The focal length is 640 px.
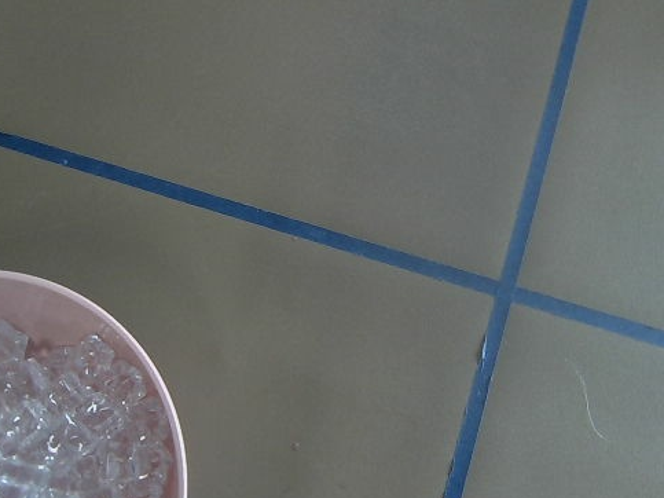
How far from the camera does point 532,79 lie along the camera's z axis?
0.42 metres

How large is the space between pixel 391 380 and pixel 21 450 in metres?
0.20

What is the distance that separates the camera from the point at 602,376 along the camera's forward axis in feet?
1.26

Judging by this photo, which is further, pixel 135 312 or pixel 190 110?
pixel 190 110

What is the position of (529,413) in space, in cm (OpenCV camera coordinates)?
(11.7, 9.7, 37.8)

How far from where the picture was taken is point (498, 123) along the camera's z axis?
41.4 centimetres

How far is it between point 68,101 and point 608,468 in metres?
0.40

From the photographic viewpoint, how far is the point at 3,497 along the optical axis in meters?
0.32

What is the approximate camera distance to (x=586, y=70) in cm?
42.3

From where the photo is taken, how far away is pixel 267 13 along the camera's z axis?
0.43m

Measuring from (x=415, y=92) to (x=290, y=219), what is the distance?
117 mm

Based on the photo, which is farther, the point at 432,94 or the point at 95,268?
the point at 432,94

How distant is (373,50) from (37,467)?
1.045 feet

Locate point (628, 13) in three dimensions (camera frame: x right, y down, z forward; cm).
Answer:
(19.9, -15.8, 43.3)

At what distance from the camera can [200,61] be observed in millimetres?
418

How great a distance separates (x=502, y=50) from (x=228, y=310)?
0.810 ft

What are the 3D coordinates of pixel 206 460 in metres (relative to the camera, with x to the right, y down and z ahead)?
(-0.073, 0.123, 0.367)

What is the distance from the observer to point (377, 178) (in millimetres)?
405

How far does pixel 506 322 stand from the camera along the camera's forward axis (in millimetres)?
388

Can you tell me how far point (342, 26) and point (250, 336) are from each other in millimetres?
213

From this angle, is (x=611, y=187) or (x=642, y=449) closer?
(x=642, y=449)
